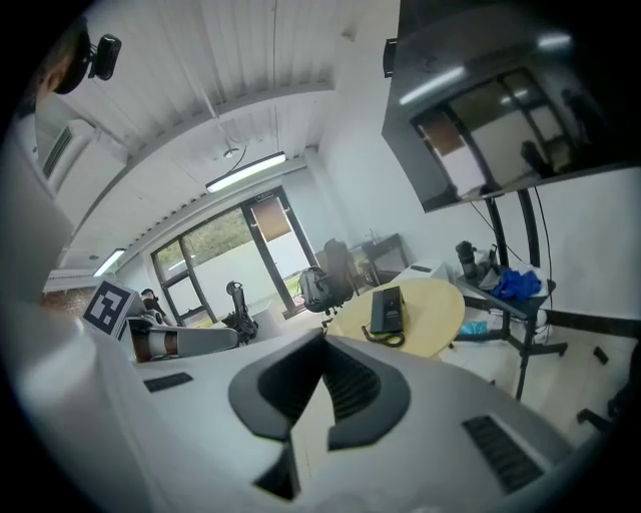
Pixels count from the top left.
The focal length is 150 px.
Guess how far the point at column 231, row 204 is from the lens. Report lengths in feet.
8.4 feet from the camera.
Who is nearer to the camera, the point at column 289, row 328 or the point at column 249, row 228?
That would be the point at column 289, row 328.
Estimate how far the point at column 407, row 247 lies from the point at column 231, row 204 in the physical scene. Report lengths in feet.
9.8 feet or so.
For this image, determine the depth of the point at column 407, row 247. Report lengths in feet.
Somewhere near 4.9 feet.
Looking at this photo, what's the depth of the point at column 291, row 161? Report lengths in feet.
I'd estimate 8.2 feet.
